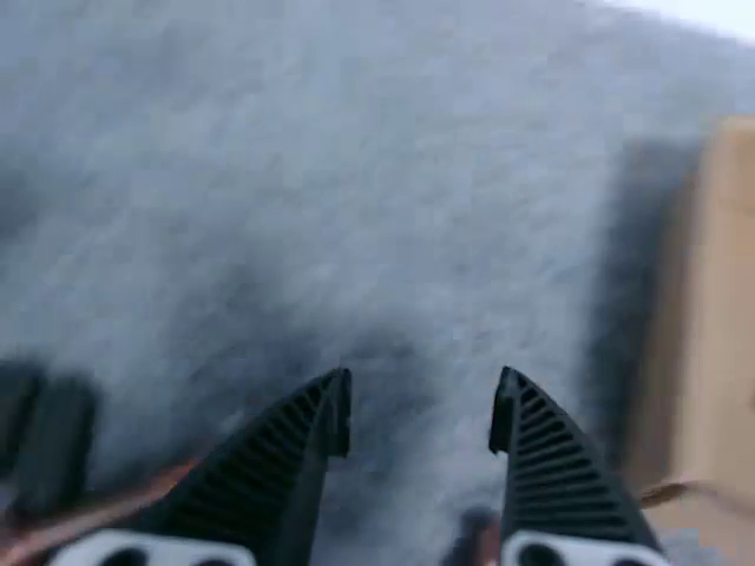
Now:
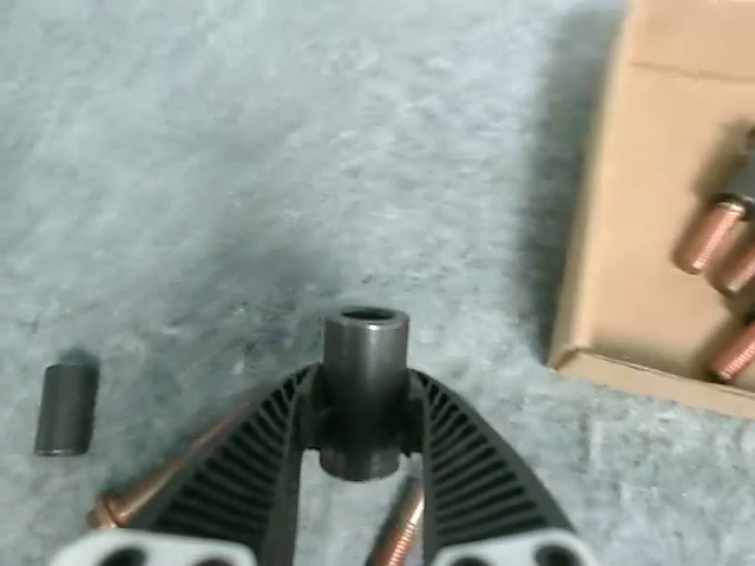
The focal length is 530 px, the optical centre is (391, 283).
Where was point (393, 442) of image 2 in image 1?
moved
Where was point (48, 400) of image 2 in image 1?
out of view
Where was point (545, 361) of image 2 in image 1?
hidden
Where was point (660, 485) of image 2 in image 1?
out of view
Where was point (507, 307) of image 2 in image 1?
hidden
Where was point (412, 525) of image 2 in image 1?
out of view
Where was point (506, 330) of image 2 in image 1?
hidden
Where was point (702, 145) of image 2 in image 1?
out of view
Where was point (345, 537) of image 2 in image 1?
out of view
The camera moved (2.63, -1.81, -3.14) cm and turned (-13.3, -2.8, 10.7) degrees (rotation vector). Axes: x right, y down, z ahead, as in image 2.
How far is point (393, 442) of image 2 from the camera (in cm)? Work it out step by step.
Match in image 1: it moved, so can't triangulate
Depth by eye ~ 12.1 cm
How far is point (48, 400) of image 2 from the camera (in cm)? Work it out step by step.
Match in image 1: out of view, so can't triangulate
Depth by eye ~ 20.5 cm
